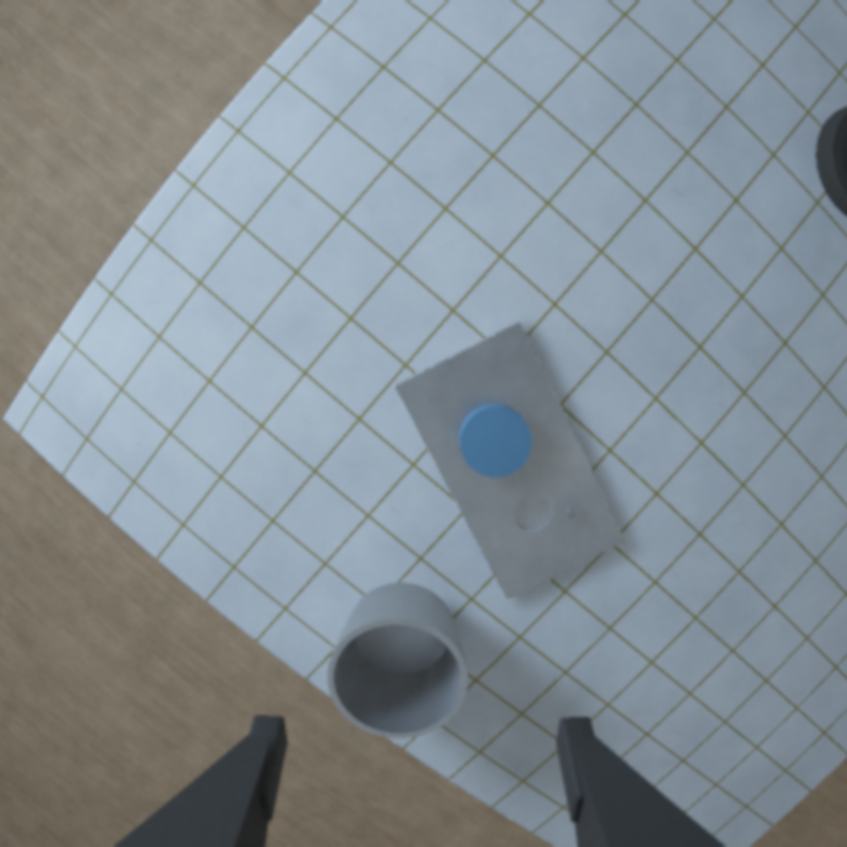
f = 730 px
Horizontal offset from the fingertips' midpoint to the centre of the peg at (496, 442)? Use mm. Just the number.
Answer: 42
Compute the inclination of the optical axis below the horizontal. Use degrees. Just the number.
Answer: 80
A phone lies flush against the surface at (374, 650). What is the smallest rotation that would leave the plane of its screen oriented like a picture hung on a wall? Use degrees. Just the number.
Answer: 89
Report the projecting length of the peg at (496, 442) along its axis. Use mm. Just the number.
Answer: 15
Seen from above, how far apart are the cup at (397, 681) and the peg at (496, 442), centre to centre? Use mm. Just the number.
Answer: 152
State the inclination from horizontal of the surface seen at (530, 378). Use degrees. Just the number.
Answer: 0
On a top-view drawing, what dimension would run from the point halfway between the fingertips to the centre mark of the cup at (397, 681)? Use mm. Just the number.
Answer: 137
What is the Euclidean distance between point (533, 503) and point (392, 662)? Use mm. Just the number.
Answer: 152
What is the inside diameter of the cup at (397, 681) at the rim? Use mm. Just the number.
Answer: 78
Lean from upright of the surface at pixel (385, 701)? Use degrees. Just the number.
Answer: 5
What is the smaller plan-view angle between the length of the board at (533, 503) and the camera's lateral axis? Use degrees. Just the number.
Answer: 63
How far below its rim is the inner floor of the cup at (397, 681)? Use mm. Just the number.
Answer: 69
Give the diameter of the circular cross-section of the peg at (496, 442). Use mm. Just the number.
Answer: 45
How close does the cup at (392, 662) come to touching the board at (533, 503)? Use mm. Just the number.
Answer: 38
